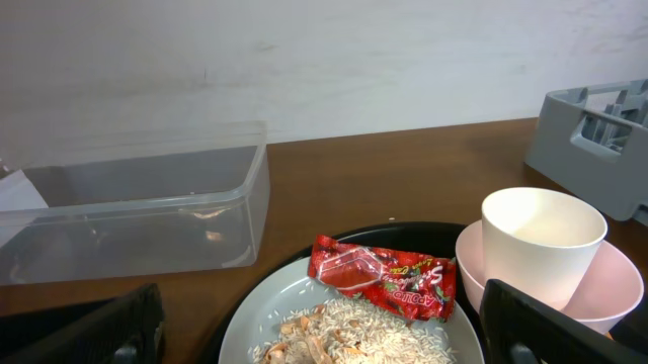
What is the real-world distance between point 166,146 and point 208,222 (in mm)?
207

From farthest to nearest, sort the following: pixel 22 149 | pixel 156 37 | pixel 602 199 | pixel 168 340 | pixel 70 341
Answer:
pixel 22 149, pixel 156 37, pixel 602 199, pixel 168 340, pixel 70 341

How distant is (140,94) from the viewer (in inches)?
22.02

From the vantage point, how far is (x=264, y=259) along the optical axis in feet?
1.156

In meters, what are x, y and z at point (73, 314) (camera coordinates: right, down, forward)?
(-0.208, 0.110, 0.269)

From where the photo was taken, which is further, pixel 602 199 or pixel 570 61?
pixel 570 61

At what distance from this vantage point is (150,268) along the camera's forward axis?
1.104 ft

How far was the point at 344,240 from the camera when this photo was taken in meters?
0.342

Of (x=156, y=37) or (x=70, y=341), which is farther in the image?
(x=156, y=37)

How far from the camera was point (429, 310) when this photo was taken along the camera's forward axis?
0.839 ft

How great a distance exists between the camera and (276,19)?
522mm

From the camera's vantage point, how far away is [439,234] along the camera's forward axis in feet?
1.136

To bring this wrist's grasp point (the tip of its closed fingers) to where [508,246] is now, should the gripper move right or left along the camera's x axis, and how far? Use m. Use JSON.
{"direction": "right", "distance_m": 0.130}

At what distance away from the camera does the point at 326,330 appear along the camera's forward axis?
25.0cm

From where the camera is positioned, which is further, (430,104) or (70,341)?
(430,104)

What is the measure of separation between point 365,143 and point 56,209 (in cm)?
44.3

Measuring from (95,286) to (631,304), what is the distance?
1.477 ft

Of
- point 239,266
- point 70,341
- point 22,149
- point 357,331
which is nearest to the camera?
point 70,341

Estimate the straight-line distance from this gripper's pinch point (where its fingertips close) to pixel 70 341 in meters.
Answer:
0.058

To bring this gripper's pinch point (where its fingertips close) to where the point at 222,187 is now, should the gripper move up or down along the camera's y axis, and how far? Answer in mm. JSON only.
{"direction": "up", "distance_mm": 27}

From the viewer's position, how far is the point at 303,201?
44.3cm

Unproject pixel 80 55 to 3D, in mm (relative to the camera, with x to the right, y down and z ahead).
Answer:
(-390, -204, 519)

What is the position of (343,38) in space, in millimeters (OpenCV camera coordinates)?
(32, -239, 543)

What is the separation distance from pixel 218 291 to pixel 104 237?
11.6cm

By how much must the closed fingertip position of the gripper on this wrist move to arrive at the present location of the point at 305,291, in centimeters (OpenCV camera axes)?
(-1.7, 6.6, 20.5)

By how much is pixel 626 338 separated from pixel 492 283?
0.823 feet

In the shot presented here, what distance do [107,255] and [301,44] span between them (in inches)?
16.22
